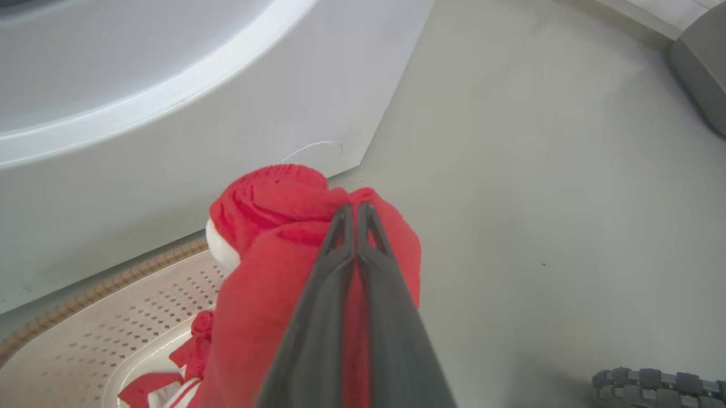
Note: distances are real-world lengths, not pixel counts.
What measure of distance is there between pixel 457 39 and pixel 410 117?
36.8 cm

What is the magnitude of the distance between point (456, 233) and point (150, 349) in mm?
467

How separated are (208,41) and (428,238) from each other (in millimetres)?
405

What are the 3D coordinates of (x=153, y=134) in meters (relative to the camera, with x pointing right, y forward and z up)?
(-0.160, 0.214, 0.048)

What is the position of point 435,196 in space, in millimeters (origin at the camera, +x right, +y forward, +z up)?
(139, 523, -1)

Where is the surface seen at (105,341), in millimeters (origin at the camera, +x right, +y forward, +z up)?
(-253, 266, -144)

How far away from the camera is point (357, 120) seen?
0.356m

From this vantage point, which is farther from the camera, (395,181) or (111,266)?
(395,181)

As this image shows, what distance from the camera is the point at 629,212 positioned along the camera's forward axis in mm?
623

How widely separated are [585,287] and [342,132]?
20.74 inches

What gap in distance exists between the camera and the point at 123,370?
0.298 meters

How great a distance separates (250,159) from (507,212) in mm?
474

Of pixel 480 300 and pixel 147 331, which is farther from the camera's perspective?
pixel 480 300

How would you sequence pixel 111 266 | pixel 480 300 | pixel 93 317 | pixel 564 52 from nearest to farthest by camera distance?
1. pixel 93 317
2. pixel 111 266
3. pixel 480 300
4. pixel 564 52

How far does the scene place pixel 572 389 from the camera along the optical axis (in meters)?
0.421

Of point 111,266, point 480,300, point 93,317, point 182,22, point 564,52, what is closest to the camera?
point 182,22

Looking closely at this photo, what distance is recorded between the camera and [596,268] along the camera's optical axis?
0.533 meters

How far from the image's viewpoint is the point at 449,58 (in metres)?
0.732

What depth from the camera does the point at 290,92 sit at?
252mm

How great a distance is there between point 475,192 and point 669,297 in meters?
0.472

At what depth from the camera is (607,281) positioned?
0.524 m

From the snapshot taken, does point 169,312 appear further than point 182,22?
Yes

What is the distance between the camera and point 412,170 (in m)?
0.539
